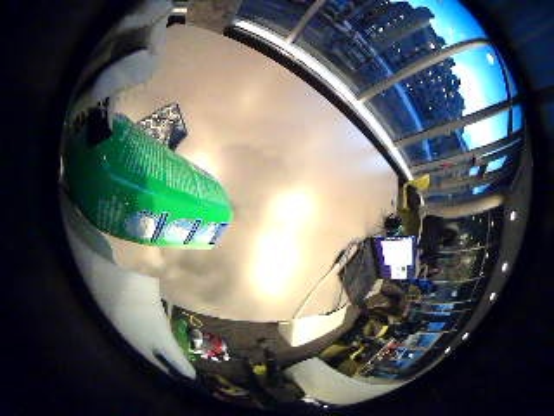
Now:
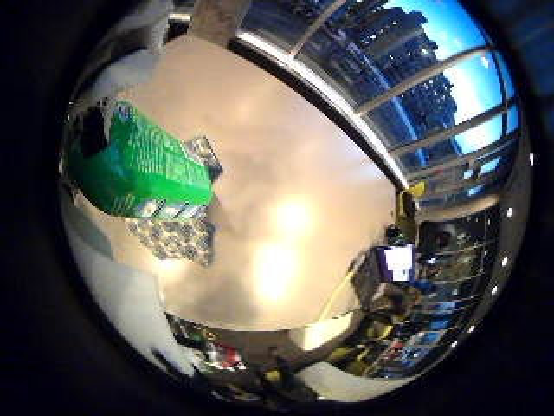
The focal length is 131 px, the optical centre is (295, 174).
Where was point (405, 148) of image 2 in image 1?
[410, 139]
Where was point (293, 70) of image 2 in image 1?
[293, 56]
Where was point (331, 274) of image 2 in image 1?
[312, 263]
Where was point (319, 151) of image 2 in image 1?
[303, 122]
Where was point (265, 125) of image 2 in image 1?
[242, 93]
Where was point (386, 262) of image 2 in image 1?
[383, 255]
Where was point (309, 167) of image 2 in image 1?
[289, 137]
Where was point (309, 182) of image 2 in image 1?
[287, 153]
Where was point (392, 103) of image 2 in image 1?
[396, 90]
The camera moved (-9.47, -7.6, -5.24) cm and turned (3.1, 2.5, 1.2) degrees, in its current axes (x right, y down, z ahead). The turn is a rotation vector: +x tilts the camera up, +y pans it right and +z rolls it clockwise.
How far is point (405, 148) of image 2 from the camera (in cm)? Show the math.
Match in image 1: (410, 139)
Lens distortion: too large to triangulate
Estimated depth: about 202.7 cm
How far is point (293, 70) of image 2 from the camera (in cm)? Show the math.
Match in image 1: (293, 56)
Lens distortion: too large to triangulate
Estimated depth: about 118.1 cm
